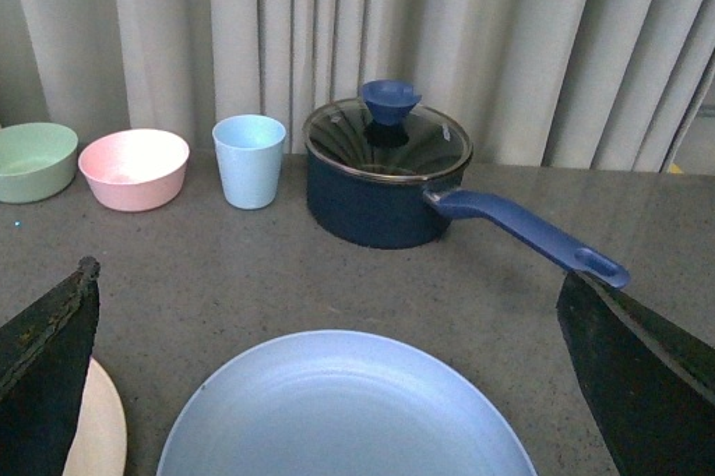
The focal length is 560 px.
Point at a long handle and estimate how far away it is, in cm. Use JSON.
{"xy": [546, 238], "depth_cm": 40.9}
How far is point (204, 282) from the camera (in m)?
0.50
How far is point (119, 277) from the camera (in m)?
0.51
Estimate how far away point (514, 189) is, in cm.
64.8
